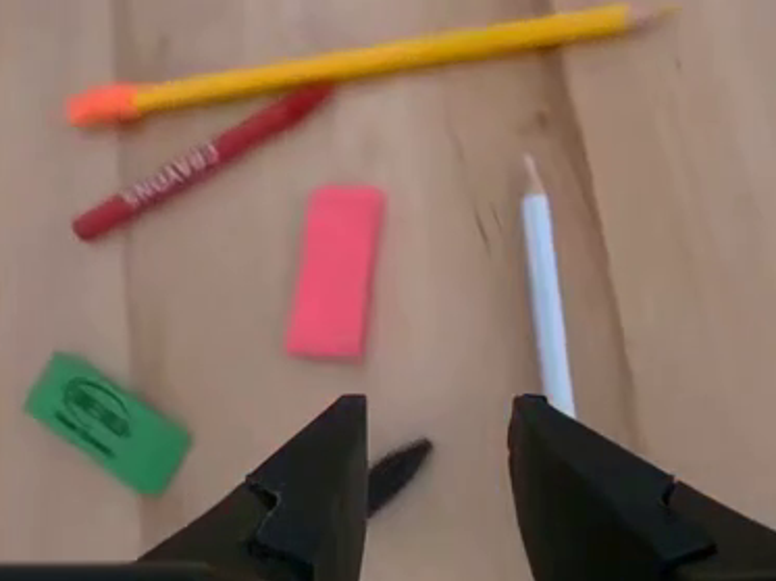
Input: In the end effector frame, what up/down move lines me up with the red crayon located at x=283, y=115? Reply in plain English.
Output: Offset is 0.039 meters up.
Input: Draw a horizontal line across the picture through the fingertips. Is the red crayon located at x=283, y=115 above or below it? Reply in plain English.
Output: In the picture, the red crayon located at x=283, y=115 is above the fingertips.
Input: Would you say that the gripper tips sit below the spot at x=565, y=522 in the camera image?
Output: No.
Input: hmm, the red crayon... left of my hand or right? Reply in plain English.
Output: Left!
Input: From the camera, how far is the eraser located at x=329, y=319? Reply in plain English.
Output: 0.186 meters.
